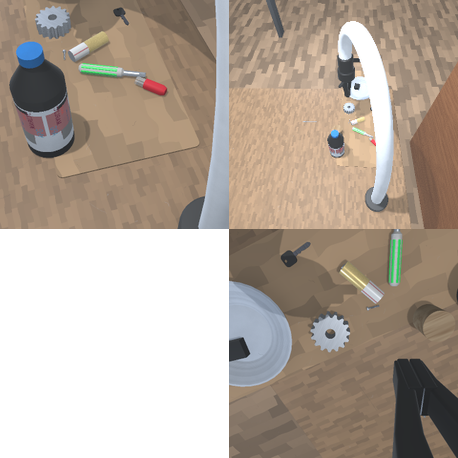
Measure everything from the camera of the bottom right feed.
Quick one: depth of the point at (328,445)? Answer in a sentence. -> In this image, the depth of the point at (328,445) is roughly 17.6 in.
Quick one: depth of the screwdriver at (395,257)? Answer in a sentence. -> In this image, the depth of the screwdriver at (395,257) is roughly 12.2 in.
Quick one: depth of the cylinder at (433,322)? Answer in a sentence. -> In this image, the depth of the cylinder at (433,322) is roughly 12.1 in.
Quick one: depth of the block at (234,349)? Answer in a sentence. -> In this image, the depth of the block at (234,349) is roughly 13.9 in.
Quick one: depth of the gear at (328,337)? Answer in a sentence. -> In this image, the depth of the gear at (328,337) is roughly 13.6 in.
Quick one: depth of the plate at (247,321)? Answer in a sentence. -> In this image, the depth of the plate at (247,321) is roughly 14.0 in.
